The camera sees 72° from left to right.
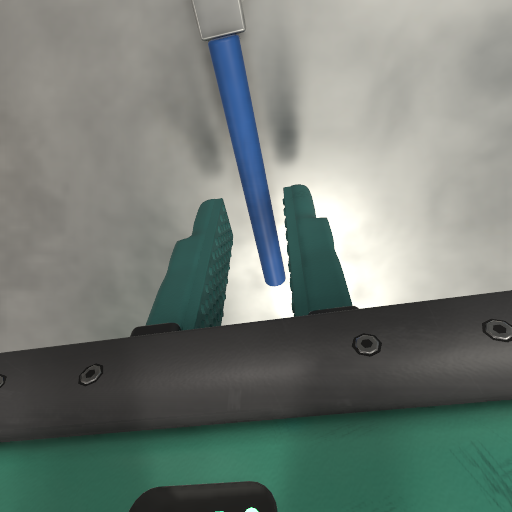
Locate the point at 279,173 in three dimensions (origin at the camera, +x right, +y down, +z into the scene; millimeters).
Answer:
(11, -40, 167)

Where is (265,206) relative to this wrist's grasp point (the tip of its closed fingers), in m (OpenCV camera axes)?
(0.004, -0.005, 0.014)

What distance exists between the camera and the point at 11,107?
0.152m

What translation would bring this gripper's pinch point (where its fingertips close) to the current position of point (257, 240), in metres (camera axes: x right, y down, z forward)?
(0.000, 0.011, 0.027)

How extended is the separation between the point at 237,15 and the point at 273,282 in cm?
12.2

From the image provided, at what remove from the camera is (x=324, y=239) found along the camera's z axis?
107 mm

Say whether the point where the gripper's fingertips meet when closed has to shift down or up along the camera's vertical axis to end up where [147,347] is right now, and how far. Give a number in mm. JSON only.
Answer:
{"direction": "down", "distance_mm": 37}

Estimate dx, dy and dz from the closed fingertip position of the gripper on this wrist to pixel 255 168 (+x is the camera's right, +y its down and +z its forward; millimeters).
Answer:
(-1, -20, 3)

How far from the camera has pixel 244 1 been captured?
0.128 meters

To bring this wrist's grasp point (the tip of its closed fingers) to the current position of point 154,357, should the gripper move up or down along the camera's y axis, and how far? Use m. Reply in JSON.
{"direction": "down", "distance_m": 0.038}

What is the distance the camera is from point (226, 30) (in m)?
0.131

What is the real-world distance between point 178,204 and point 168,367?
0.127m

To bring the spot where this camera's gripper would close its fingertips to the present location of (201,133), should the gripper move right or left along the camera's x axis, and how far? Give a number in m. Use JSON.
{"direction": "left", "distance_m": 0.025}

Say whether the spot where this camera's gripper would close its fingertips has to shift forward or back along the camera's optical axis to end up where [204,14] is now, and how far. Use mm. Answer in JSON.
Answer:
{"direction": "back", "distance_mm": 23}

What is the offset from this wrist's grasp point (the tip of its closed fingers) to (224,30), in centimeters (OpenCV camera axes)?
(-1.2, -6.6, -2.0)

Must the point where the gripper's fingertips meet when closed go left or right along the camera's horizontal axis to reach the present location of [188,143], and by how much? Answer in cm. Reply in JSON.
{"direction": "left", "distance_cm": 3.1}

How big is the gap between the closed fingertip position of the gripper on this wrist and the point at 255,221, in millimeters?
19

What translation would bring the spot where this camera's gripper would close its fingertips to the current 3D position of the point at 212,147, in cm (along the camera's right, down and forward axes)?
(-2.0, -3.1, 0.9)

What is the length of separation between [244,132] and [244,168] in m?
0.016

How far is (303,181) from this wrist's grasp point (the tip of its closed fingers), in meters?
0.034
